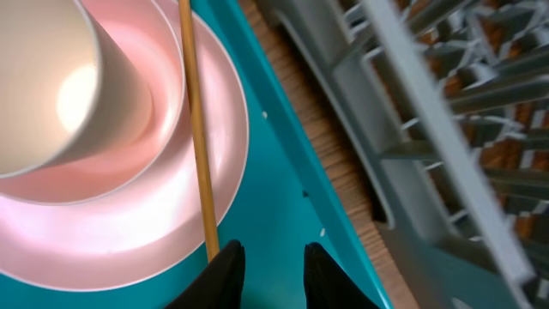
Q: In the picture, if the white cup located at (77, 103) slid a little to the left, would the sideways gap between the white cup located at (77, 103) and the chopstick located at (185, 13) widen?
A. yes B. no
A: A
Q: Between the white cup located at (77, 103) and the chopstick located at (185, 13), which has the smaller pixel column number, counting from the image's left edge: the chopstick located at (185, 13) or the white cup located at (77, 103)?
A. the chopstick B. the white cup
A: B
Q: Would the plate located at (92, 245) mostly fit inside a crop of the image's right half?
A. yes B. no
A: B
